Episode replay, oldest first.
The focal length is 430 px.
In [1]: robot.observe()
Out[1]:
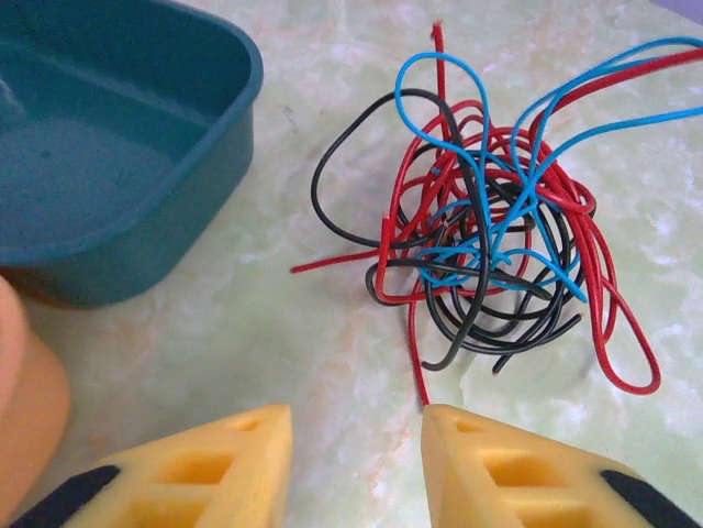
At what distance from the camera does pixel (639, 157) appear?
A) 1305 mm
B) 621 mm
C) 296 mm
C
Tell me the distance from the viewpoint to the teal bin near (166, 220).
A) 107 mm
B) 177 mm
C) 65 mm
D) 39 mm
B
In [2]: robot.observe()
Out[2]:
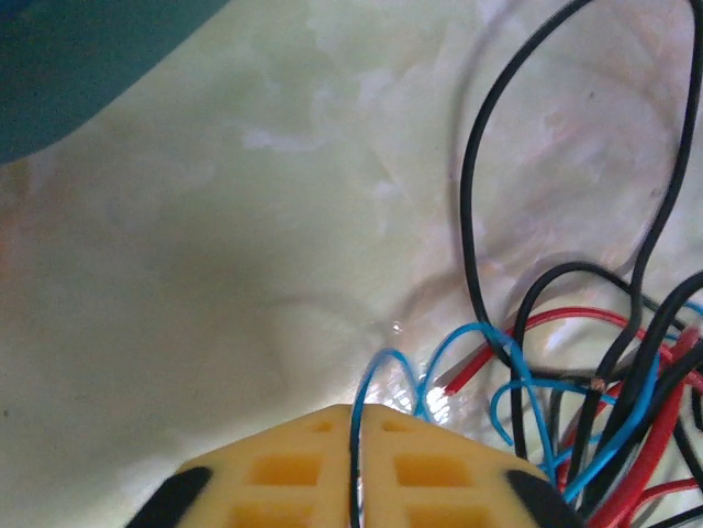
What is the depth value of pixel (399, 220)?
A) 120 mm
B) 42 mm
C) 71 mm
A
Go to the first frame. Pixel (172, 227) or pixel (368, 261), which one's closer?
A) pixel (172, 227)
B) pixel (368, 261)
A
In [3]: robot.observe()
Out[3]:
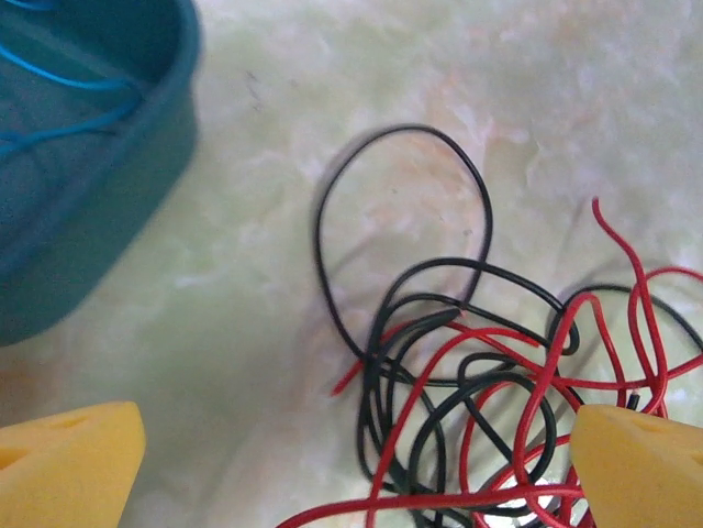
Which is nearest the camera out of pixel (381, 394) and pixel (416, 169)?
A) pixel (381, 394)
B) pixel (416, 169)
A
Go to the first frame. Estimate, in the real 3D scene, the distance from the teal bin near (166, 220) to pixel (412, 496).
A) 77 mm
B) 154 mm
B
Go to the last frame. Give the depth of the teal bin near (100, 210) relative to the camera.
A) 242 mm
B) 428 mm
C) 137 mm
C
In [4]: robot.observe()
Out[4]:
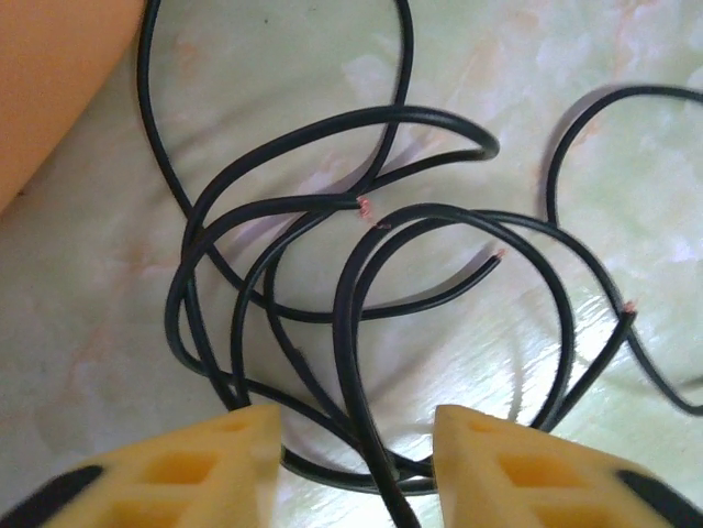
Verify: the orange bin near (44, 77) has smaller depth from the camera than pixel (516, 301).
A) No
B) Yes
B
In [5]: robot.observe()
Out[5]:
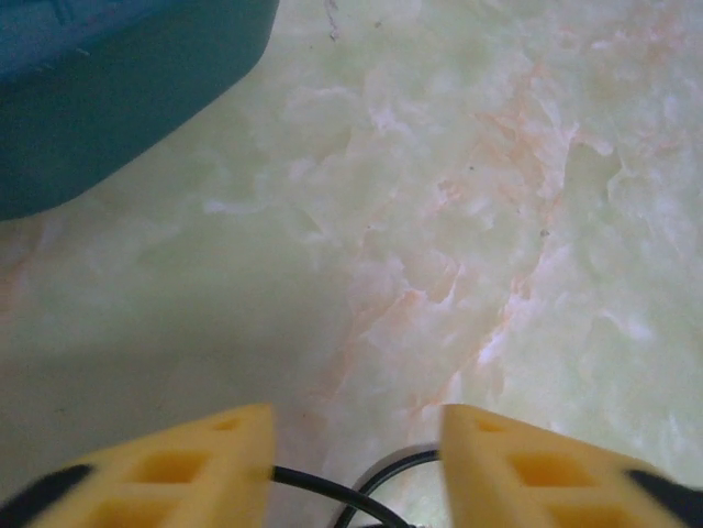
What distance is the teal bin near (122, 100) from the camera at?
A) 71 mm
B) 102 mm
B
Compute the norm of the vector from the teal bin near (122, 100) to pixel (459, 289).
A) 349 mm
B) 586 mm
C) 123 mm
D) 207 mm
C
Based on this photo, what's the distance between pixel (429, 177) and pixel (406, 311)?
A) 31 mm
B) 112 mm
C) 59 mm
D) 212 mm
C
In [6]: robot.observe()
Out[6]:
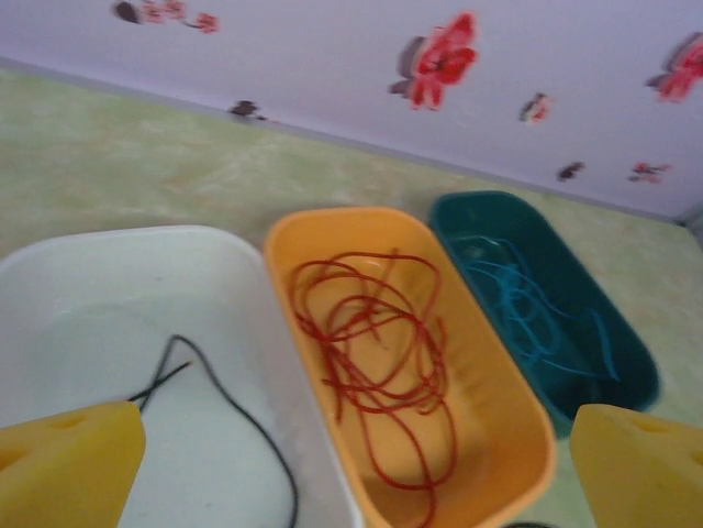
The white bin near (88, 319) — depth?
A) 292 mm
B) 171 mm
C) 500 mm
A
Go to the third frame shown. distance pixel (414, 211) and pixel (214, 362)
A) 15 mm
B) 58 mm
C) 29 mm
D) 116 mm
D
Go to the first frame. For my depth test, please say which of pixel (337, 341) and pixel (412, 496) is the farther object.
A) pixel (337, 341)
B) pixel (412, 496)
A
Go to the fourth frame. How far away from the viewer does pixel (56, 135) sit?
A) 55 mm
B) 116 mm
B
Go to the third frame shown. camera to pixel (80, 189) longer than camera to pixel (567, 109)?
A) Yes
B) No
B
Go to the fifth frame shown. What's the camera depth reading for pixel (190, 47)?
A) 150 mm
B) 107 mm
B
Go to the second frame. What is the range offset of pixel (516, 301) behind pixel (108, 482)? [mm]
33 mm
